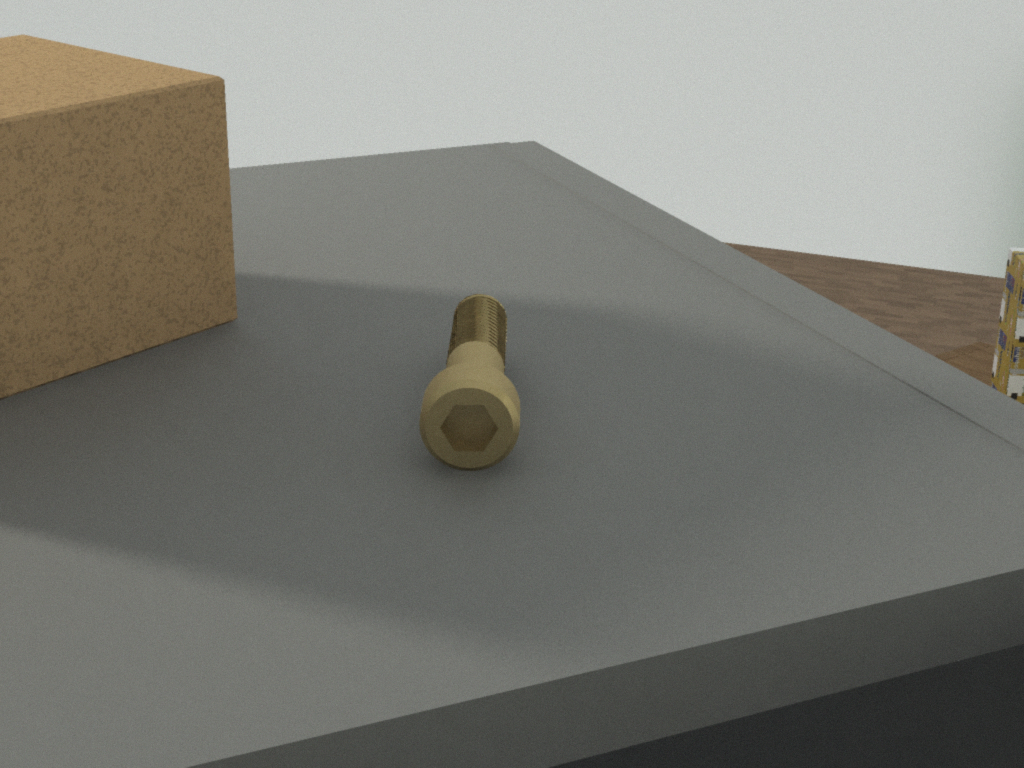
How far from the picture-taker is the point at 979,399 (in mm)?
337

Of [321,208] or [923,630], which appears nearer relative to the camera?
[923,630]

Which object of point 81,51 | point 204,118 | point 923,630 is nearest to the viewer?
point 923,630

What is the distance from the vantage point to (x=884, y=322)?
14.378 feet

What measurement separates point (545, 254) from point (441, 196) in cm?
6.2

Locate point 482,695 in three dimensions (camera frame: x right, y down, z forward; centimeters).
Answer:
(-0.4, 4.5, 23.4)

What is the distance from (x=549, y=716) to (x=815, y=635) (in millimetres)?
47

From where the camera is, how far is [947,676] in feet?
1.139

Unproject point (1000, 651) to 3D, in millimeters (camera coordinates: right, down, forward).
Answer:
(99, 54, 329)

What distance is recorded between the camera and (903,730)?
0.365m

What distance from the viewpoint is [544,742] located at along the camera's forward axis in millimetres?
241

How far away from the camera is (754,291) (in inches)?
15.70

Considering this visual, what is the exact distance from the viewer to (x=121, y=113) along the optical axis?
1.100 feet

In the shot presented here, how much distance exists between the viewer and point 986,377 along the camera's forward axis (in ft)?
6.374

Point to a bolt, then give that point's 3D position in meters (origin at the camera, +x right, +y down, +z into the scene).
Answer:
(472, 392), at (-0.007, 0.002, 0.296)

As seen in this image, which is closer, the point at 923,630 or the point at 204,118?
the point at 923,630

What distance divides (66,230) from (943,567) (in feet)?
0.608

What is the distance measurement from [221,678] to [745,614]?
0.082m
